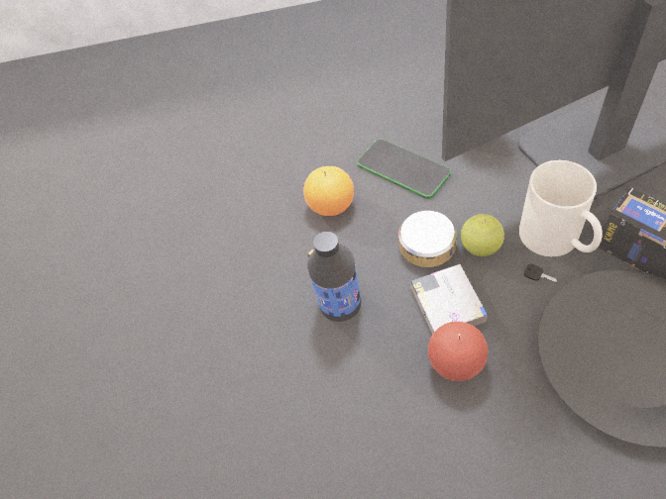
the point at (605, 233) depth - 78 centimetres
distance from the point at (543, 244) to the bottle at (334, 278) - 31 centimetres
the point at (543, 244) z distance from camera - 80 centimetres
